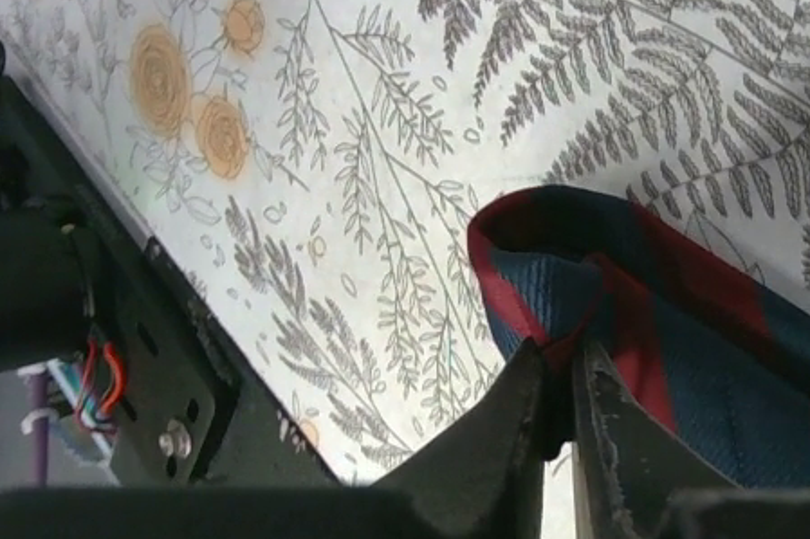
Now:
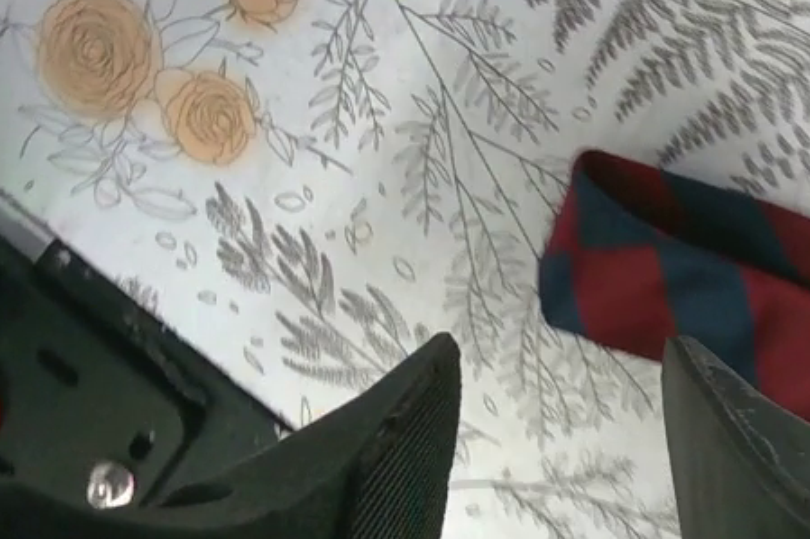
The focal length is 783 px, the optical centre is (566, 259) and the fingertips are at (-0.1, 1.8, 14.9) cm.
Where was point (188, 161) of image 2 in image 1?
[212, 175]
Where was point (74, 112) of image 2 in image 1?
[152, 132]
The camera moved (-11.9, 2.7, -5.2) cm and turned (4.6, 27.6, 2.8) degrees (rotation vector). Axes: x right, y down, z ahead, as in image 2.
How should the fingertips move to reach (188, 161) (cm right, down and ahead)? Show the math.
Match in image 1: (212, 175)
Lens distortion: small
Without the rotation = (212, 175) rotated by (-4.6, -27.6, -2.8) degrees = (-433, 253)
Parallax in x = -433 - 188 = -621 px
Pixels from centre = -433 - 566 = -999 px
Depth = (focal length × move right - pixels from centre × move ahead) / parallax = (783 × (-11.9) - (-999) × (-5.2)) / (-621) = (-9317.7 - 5194.8) / (-621) = -14512.5 / (-621) = 23.4 cm
Right of the camera = (x - centre x) × depth / focal length = (188 - 566) × 23.4 / 783 = -11.3 cm
Down from the camera = (y - centre y) × depth / focal length = (161 - 259) × 23.4 / 783 = -2.9 cm
From the fingertips = (right, down, depth) - fingertips = (-11.3, -2.9, 23.4) - (-0.1, 1.8, 14.9) = (-11.2, -4.7, 8.5) cm
Would closing now pinch that exact spot? no
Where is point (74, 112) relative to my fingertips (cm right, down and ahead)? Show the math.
Match in image 1: (152, 132)
Lens distortion: small
Without the rotation = (152, 132) rotated by (-4.6, -27.6, -2.8) degrees = (-569, 189)
Parallax in x = -569 - 74 = -643 px
Pixels from centre = -569 - 566 = -1135 px
Depth = (focal length × move right - pixels from centre × move ahead) / parallax = (783 × (-11.9) - (-1135) × (-5.2)) / (-643) = (-9317.7 - 5902) / (-643) = -15219.7 / (-643) = 23.7 cm
Right of the camera ≈ -15.1 cm
Down from the camera ≈ -4.5 cm
From the fingertips = (right, down, depth) - fingertips = (-15.1, -4.5, 23.7) - (-0.1, 1.8, 14.9) = (-15.0, -6.3, 8.8) cm
Would closing now pinch that exact spot? no
